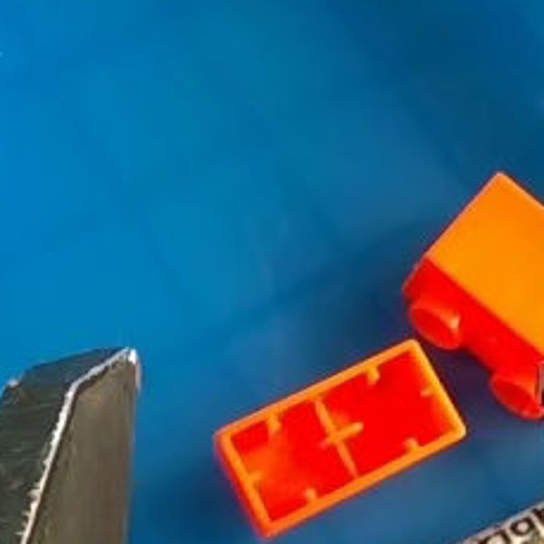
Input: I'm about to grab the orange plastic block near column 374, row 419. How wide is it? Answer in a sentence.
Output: The real width of the orange plastic block near column 374, row 419 is roughly 19 mm.
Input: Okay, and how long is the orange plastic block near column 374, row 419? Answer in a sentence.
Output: Judging from the image, the orange plastic block near column 374, row 419 is about 36 mm long.
